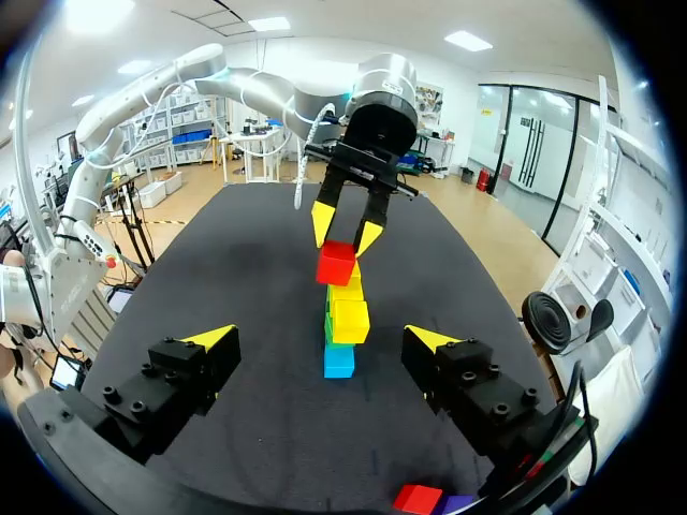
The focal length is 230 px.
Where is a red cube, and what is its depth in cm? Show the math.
Position in the image: (337, 256)
Endpoints: (332, 285), (340, 243)
Size in the image = sqrt((340 - 332)**2 + (285 - 243)**2) = 43 px
Real size ~ 4.1 cm
Distance = focal length * real size / size in the image = 230 * 4.1 / 43 = 21.9 cm
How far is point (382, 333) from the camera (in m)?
0.282
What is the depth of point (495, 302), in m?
0.327
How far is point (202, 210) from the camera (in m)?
0.534
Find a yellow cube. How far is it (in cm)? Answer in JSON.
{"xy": [349, 313], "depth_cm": 19.6}
